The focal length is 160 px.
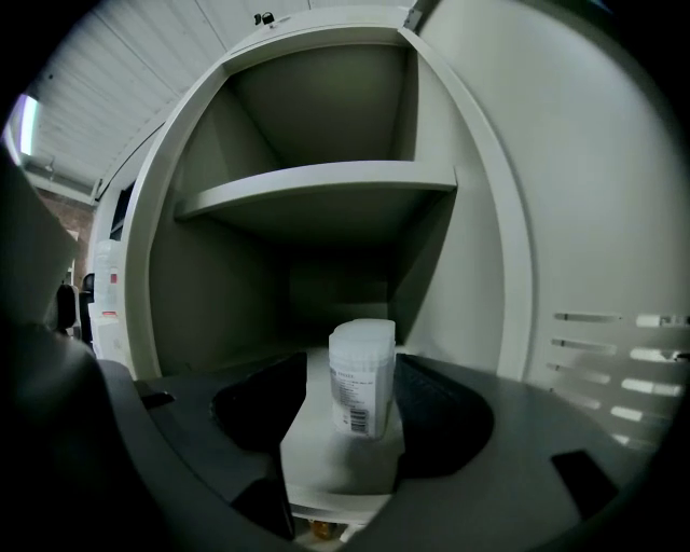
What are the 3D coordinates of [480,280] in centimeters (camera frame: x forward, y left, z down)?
(9.6, -9.4, 0.5)

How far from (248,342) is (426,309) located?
305 millimetres

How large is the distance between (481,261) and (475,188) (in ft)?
0.176

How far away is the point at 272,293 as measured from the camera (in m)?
0.370

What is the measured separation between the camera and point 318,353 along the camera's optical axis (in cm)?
26.1

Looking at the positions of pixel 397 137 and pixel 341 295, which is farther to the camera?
pixel 341 295

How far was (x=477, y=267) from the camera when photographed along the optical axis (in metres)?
0.100

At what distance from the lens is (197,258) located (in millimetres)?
165

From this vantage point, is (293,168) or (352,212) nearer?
(293,168)

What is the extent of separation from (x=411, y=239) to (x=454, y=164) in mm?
141

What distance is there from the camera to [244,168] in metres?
0.239

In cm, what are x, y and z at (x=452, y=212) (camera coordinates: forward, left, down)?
(12.7, -9.5, -5.5)

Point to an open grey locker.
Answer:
(194,302)

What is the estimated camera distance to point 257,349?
262 mm

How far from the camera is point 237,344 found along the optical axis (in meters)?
0.234

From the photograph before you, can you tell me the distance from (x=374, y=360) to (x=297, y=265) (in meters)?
0.442

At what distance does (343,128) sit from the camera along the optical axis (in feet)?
0.927

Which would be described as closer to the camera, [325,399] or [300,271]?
[325,399]

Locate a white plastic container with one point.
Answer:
(361, 371)
